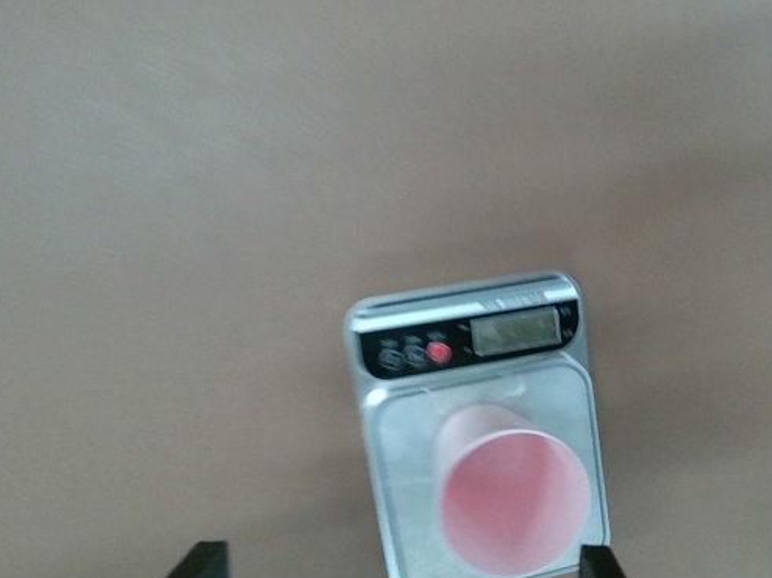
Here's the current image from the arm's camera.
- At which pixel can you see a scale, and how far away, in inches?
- (402, 486), 13.9 inches
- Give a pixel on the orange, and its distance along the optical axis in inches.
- I can't spot any orange.
